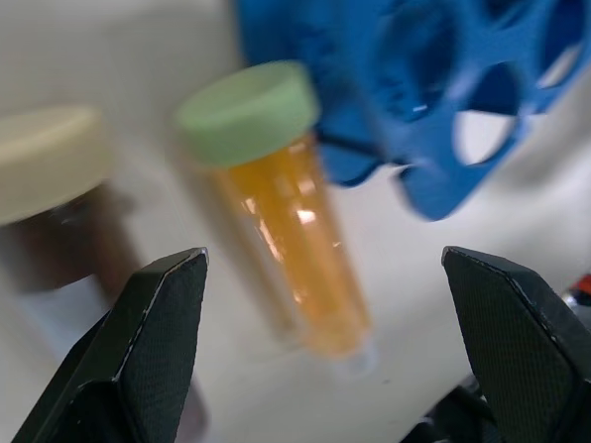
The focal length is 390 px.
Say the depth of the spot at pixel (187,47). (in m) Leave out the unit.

0.106

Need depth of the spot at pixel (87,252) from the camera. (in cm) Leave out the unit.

10.6

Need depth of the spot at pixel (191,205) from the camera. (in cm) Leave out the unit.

12.2

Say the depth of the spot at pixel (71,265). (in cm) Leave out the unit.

10.5

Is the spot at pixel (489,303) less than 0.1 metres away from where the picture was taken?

yes

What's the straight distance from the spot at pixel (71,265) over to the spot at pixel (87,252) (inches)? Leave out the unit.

0.2

